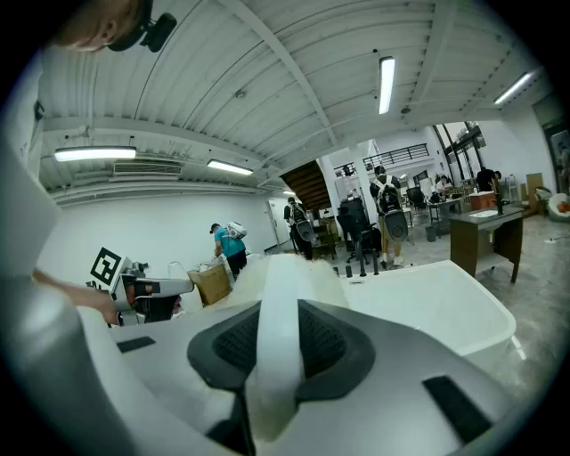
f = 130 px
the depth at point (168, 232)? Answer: 215 centimetres.
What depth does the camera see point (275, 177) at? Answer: 375 centimetres.
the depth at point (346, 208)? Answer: 221 centimetres.
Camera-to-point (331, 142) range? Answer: 267 centimetres.
